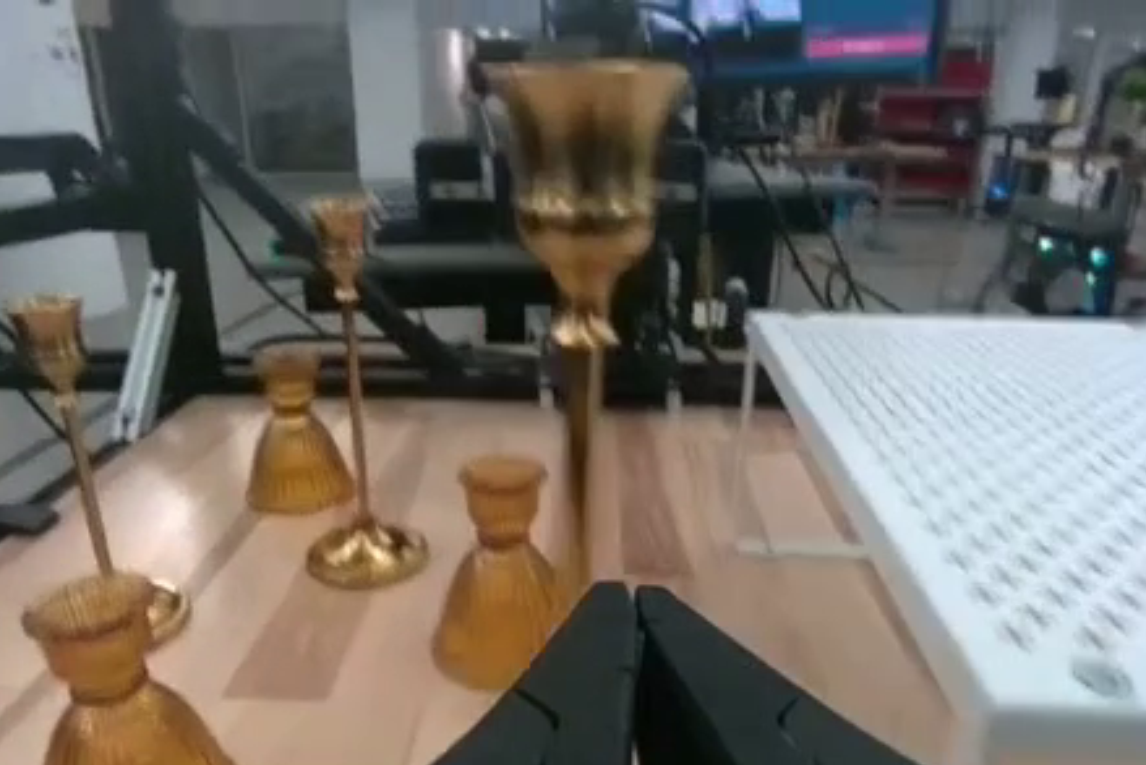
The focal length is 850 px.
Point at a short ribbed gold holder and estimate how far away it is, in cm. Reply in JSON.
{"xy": [298, 471], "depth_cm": 52.9}
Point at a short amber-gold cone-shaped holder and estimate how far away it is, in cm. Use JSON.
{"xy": [502, 614], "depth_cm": 37.3}
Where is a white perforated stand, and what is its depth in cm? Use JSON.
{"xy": [1110, 481], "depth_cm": 24.9}
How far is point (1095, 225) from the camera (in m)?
4.004
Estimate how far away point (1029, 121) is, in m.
4.324
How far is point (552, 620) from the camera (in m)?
0.380
